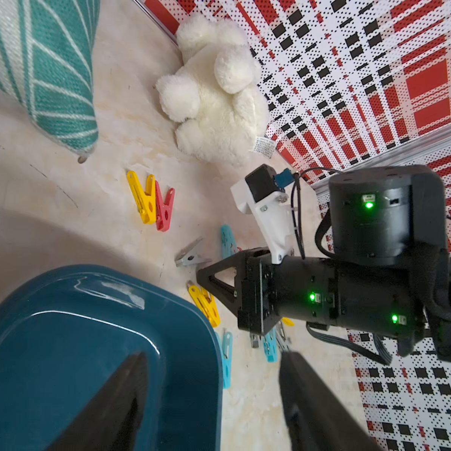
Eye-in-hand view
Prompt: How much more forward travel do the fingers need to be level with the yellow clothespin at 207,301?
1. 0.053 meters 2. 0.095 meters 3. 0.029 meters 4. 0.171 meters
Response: 4

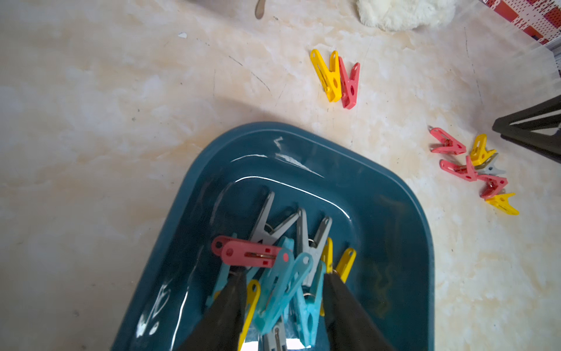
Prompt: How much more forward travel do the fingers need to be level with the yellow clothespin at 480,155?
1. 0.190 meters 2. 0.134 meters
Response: 1

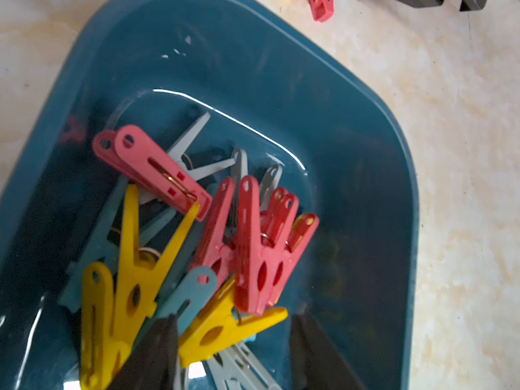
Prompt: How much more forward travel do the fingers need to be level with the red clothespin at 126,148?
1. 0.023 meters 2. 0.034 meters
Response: 2

